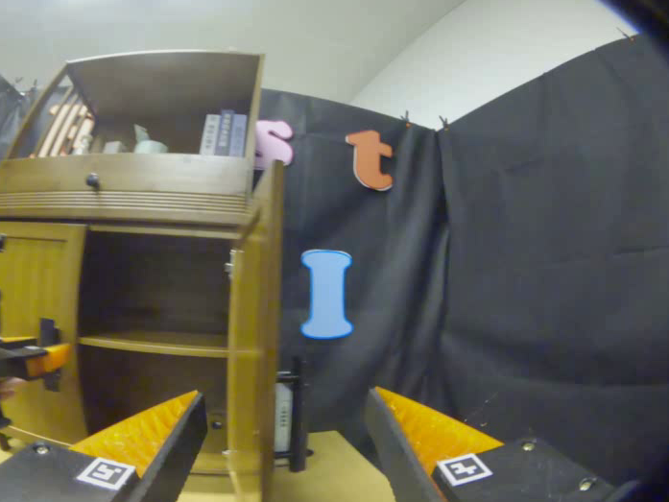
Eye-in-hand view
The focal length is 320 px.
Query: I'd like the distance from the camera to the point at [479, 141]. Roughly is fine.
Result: about 112 centimeters
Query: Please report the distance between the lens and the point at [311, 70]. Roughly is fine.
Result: about 215 centimeters
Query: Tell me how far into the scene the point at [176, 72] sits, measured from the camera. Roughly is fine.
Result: about 70 centimeters
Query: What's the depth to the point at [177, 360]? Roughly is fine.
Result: about 75 centimeters
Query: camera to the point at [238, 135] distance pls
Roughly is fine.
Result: about 77 centimeters
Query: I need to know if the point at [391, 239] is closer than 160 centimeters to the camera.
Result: yes
